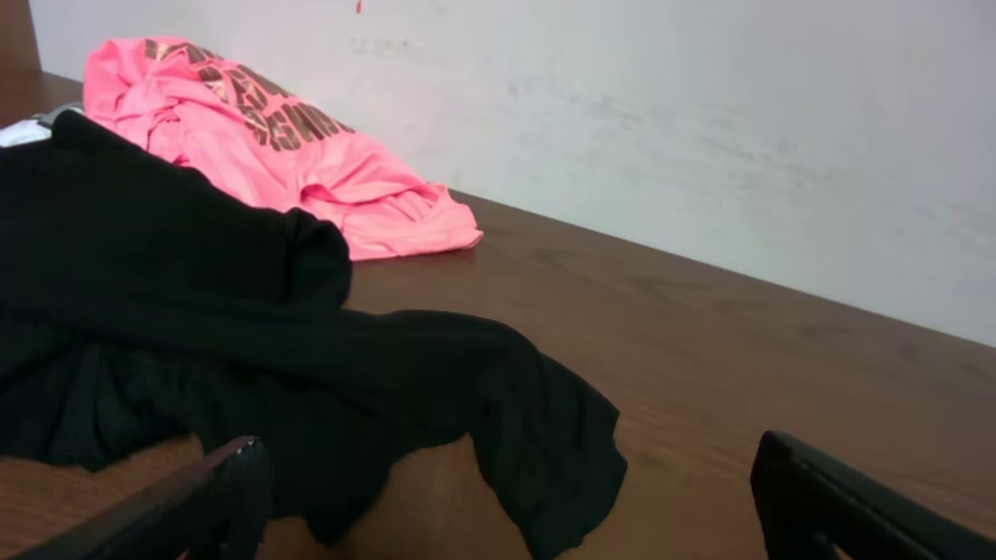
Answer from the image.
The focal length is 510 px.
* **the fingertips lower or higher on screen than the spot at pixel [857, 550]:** higher
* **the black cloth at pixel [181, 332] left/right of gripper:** left
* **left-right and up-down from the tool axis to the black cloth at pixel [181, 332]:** left by 145 mm, down by 49 mm
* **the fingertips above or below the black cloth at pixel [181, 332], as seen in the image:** below
